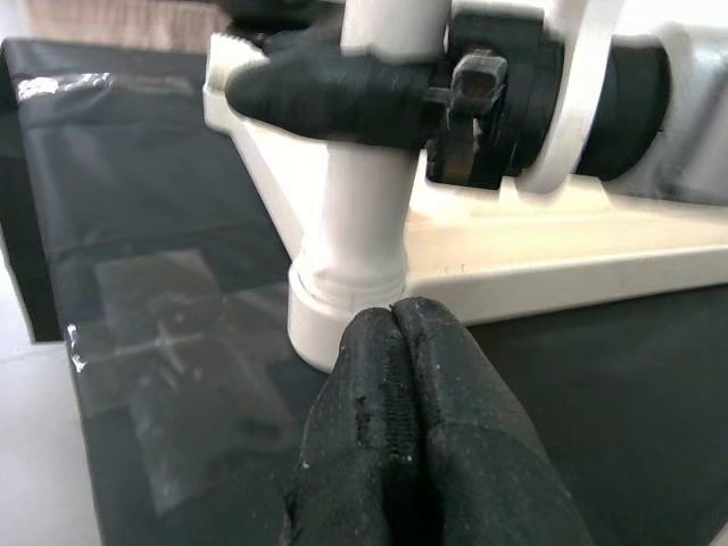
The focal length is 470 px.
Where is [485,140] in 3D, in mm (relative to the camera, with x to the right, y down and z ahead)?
(32, -37, 130)

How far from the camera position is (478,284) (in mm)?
206

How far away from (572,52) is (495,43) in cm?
2.0

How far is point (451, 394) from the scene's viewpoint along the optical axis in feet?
0.21

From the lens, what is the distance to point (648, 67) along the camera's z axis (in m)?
0.13

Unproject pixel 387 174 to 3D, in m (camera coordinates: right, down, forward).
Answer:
(0.005, -0.031, 0.147)

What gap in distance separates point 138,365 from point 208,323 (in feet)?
0.12

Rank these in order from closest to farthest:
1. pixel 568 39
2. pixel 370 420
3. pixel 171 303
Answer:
pixel 370 420 < pixel 568 39 < pixel 171 303

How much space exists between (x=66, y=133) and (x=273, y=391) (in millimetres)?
310

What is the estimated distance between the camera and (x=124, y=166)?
33.7 cm

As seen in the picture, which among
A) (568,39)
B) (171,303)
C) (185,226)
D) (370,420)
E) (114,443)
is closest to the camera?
(370,420)

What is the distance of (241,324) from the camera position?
0.22 meters

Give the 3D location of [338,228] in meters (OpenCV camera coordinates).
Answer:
(-0.012, -0.017, 0.169)

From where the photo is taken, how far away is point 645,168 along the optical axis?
14.0 cm

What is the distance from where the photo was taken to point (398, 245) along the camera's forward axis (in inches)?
6.89

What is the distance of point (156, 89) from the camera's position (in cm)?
47.5

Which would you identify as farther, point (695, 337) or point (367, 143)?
point (695, 337)

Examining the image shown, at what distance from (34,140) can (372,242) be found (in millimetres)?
321

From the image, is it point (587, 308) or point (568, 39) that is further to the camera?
point (587, 308)

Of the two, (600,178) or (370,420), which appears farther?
(600,178)

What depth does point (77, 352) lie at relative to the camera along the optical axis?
188 millimetres

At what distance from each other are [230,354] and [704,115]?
0.619 feet

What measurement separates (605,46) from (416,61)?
49 millimetres
